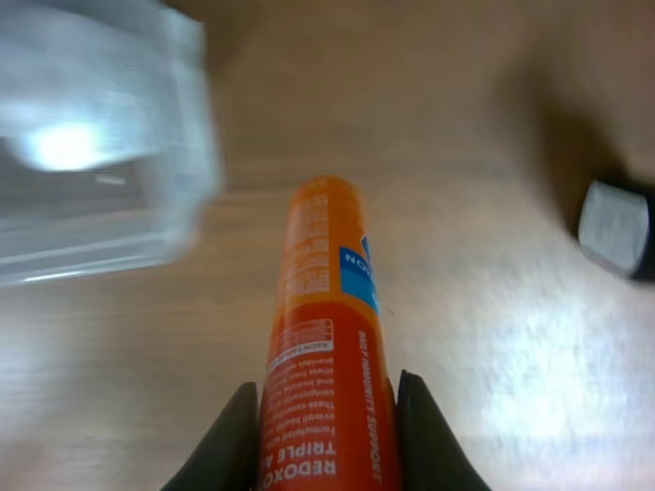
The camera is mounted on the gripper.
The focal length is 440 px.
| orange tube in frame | yes |
